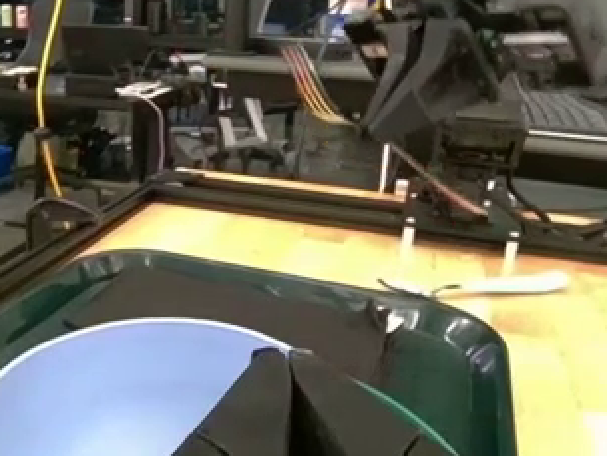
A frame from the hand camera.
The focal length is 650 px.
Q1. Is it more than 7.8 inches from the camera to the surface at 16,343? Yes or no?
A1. Yes

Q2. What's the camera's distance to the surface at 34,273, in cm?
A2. Around 53.5 centimetres

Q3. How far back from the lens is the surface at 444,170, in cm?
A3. Around 75.5 centimetres

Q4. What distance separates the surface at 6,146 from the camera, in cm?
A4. Around 307.7 centimetres

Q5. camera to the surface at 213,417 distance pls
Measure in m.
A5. Around 0.076 metres

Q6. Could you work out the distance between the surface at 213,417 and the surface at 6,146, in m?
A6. Around 3.373 metres

